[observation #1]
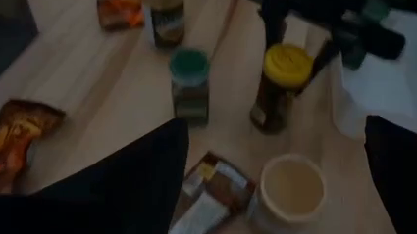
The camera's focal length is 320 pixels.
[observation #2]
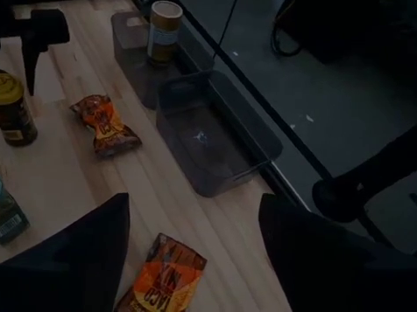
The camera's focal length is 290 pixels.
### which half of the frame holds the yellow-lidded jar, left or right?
left

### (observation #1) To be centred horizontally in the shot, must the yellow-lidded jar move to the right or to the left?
left

